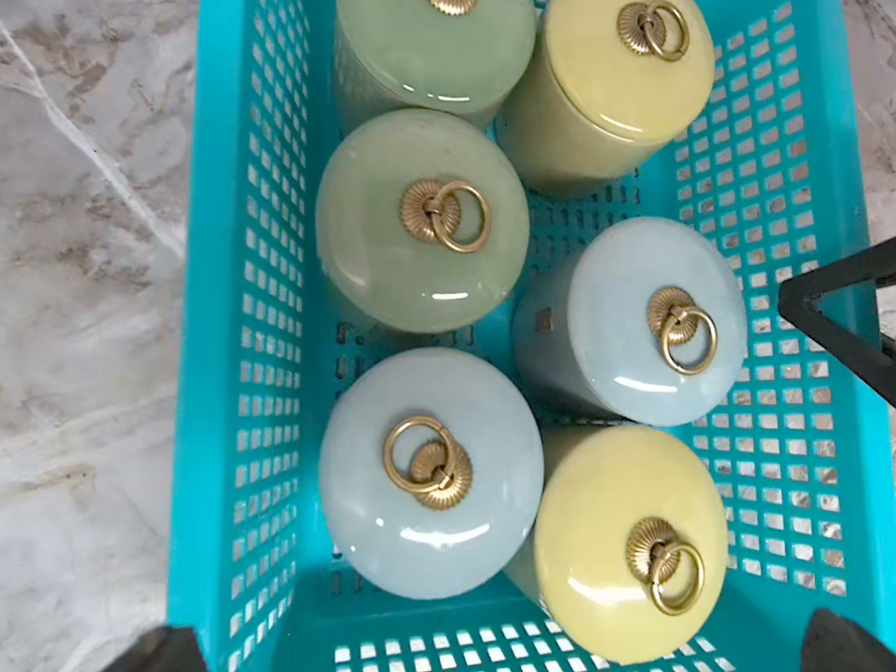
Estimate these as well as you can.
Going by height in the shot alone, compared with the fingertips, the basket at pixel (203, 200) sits higher.
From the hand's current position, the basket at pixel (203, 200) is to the left.
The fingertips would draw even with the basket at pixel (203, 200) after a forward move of 117 millimeters.
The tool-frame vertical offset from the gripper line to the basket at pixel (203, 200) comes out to 28 millimeters up.
